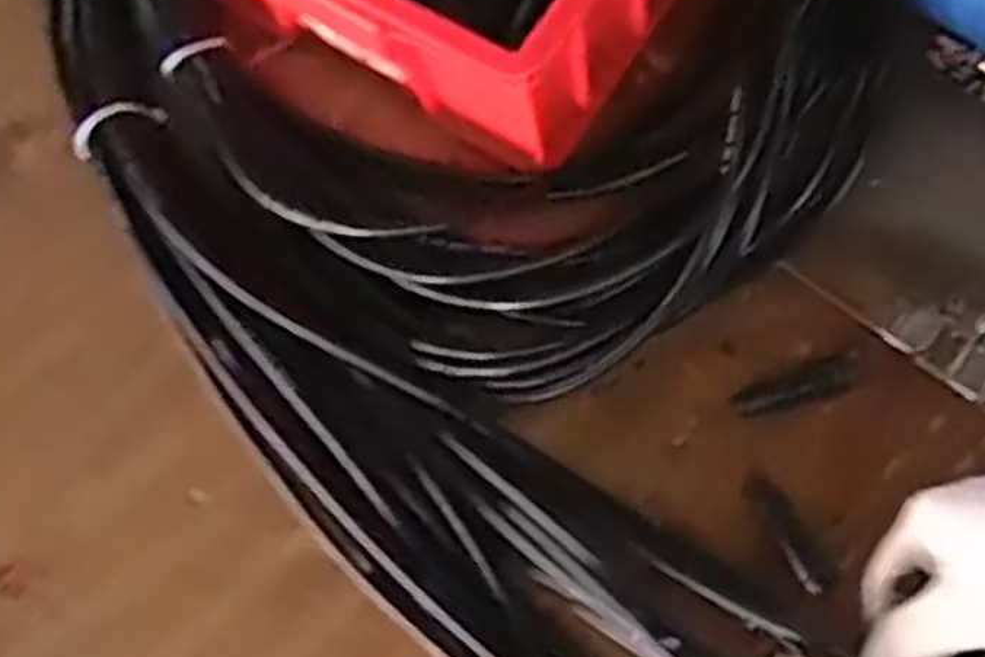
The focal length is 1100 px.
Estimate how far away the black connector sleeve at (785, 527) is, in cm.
63.9
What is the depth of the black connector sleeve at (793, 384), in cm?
67.1
